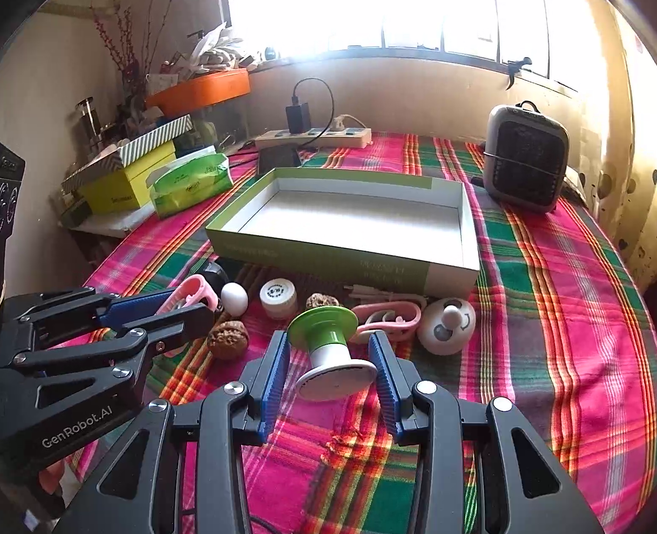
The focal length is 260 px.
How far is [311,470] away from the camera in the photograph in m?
0.111

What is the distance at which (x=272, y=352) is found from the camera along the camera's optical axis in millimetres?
98

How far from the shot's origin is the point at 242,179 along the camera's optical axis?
1.333 feet

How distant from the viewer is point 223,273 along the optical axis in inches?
8.22

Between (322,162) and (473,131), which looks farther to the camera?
(473,131)

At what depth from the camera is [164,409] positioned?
0.060 meters

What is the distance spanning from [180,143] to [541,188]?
78.1 cm

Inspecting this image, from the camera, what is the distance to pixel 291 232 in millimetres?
270

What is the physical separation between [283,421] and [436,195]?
0.271 metres

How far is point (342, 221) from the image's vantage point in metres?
0.275

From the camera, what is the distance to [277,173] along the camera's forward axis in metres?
0.330

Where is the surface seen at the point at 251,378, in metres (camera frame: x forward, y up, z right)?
(0.083, -0.039, -0.027)

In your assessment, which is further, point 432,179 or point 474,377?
point 432,179

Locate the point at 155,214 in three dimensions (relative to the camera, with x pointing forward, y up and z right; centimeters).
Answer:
(36.6, 9.0, -29.4)

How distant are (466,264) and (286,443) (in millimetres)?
186

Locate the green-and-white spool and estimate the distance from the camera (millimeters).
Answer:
(330, 348), 102 millimeters

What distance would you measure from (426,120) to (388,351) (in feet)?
2.016

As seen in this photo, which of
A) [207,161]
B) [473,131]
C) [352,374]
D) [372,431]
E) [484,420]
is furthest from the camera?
[473,131]

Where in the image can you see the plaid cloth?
(561, 327)
